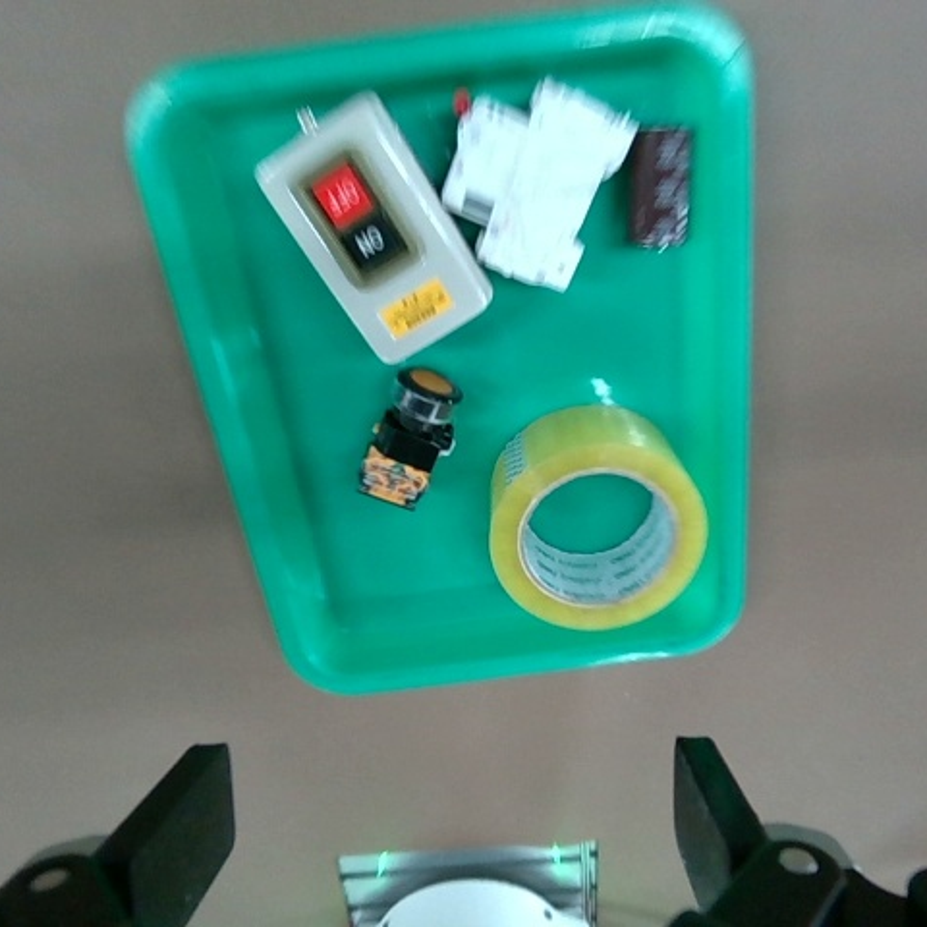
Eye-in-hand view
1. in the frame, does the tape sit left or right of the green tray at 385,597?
Right
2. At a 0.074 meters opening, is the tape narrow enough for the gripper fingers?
No
